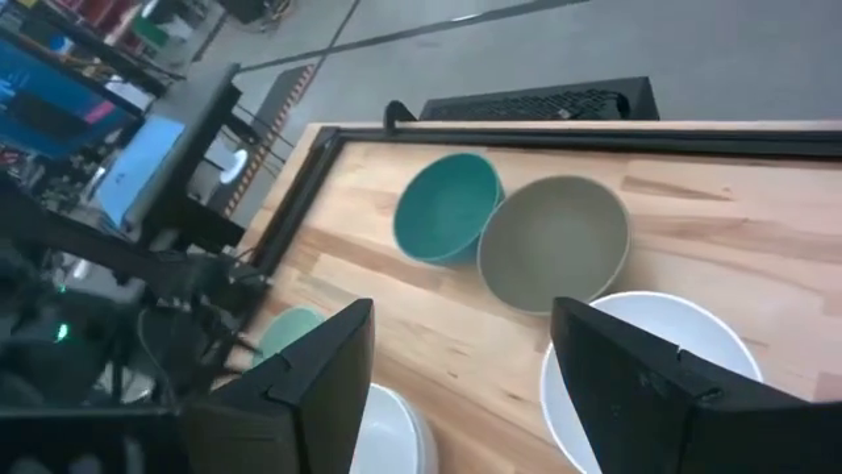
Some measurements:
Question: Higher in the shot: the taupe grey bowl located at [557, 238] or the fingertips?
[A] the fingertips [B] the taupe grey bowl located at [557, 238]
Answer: B

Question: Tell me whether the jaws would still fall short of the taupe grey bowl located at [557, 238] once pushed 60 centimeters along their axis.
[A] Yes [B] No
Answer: B

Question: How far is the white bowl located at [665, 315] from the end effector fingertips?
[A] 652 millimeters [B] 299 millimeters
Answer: B

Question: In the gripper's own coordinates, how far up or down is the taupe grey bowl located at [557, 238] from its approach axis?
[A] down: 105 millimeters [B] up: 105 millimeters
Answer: A

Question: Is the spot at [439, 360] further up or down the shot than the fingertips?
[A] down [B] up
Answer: A

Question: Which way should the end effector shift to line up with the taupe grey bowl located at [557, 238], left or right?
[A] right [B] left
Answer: A

